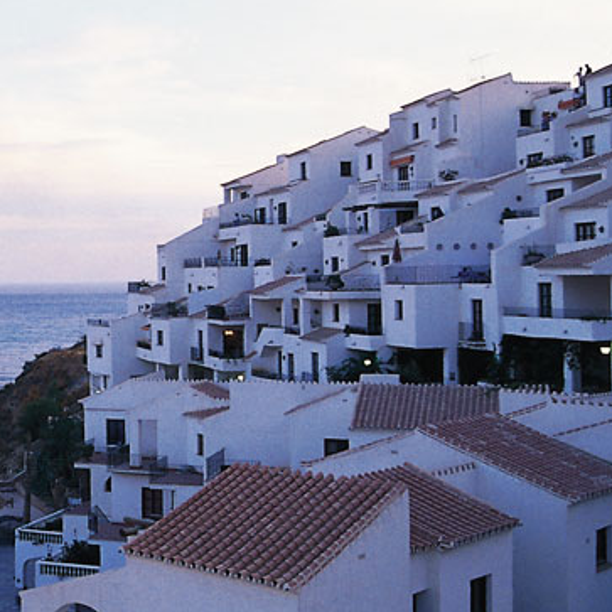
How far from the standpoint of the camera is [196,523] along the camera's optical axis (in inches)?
614

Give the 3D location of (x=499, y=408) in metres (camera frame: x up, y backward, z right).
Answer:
(-2.58, -27.00, 4.88)

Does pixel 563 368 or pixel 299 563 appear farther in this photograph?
pixel 563 368

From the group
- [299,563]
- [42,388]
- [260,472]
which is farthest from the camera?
[42,388]

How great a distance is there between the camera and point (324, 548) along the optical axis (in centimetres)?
1390

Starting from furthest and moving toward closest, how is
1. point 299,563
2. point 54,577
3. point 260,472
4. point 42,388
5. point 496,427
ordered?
point 42,388
point 54,577
point 496,427
point 260,472
point 299,563

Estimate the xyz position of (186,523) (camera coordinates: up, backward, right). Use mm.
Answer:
(-3203, -15701, -1770)

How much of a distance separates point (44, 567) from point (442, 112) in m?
33.8

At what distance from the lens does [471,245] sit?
43.9 meters

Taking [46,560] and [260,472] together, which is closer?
[260,472]

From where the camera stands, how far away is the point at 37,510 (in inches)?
1842

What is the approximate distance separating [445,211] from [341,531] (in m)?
34.5

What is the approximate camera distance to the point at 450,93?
182 ft

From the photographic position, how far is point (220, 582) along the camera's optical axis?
46.2ft

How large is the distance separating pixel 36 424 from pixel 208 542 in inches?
1441

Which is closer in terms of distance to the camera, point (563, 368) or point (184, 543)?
point (184, 543)

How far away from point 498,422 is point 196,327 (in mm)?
31416

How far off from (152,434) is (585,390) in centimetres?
1445

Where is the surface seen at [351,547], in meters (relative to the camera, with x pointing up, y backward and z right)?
(-3.14, -13.98, 0.59)

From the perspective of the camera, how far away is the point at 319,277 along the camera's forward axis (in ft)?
165

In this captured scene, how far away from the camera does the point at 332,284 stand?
152ft

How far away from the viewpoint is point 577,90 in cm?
5288

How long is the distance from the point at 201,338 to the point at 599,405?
31.4 m
